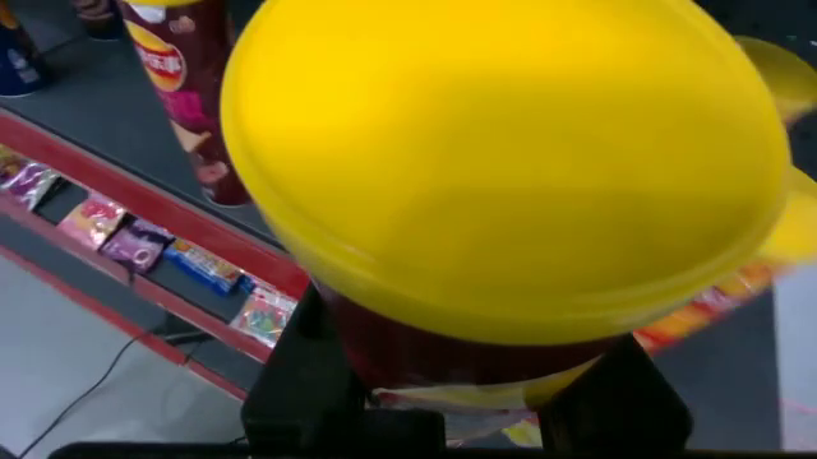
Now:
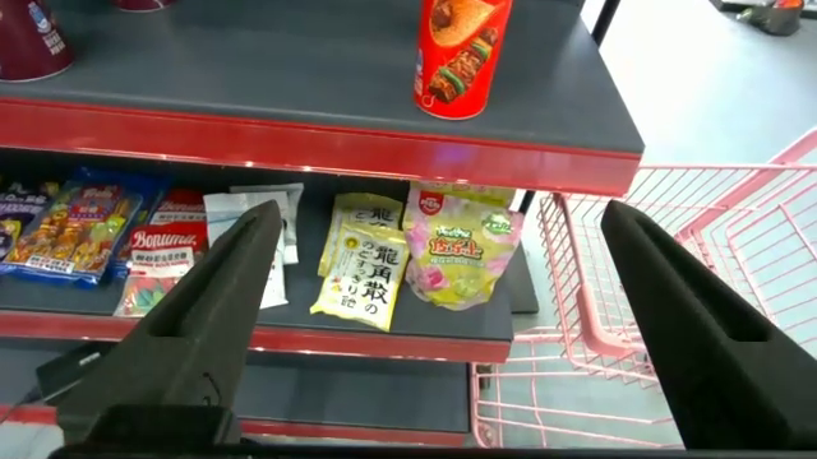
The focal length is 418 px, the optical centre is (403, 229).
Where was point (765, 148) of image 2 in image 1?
out of view
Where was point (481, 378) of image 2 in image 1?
out of view
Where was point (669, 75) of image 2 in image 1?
out of view
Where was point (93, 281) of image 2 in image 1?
[225, 288]
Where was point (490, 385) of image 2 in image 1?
out of view
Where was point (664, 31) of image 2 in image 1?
out of view
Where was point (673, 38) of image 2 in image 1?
out of view
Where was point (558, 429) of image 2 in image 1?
out of view
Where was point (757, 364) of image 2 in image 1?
on the gripper
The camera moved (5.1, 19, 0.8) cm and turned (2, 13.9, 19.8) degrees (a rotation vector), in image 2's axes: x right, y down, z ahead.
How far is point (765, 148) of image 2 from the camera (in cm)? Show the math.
In image 1: out of view, so can't triangulate
Depth by eye ≈ 204.4 cm
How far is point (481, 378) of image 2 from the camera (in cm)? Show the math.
In image 1: out of view, so can't triangulate
Depth by eye ≈ 108.4 cm
